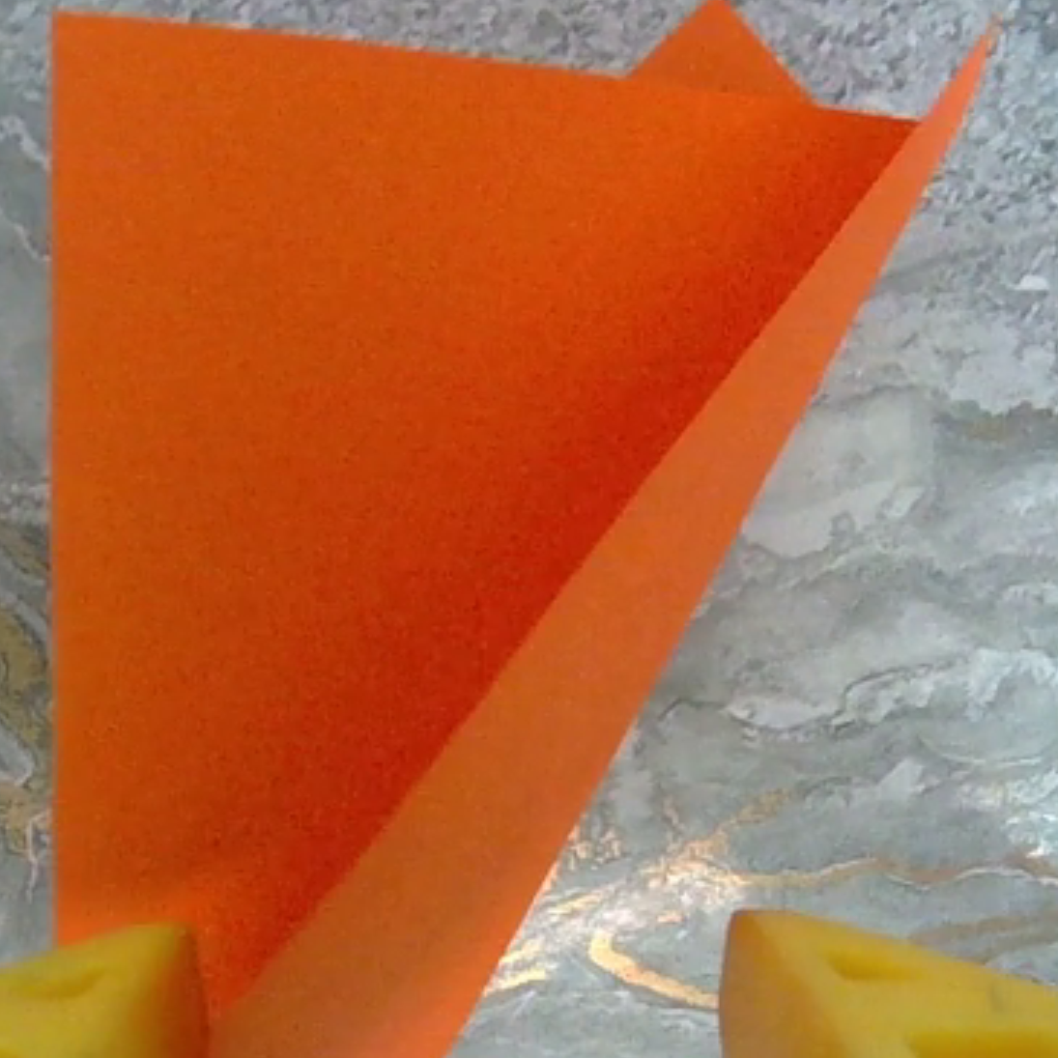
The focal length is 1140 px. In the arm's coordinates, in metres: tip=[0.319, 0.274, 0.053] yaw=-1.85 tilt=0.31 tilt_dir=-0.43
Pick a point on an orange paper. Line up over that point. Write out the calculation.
Orange paper: at (442, 355)
Going straight down, the gripper lands at: (459, 892)
Gap right in the image ≈ 0.000 m
Gap up in the image ≈ 0.051 m
Image right, in the arm's axes = (cos(yaw), sin(yaw)) = (cos(-1.85), sin(-1.85)) = (-0.276, -0.961)
Image up, in the arm's axes = (-sin(yaw), cos(yaw)) = (0.961, -0.276)
Move = gap right · image right + gap up · image up = 0.000 · (-0.276, -0.961) + 0.051 · (0.961, -0.276) = (0.049, -0.014) m
Goal = tip + move = (0.319, 0.274) + (0.049, -0.014) = (0.368, 0.260) m
Length of the move = √(0.049² + (-0.014)²) = 0.051 m
Already lined up (within 0.02 m)? 0.051 ≥ 0.02, so no
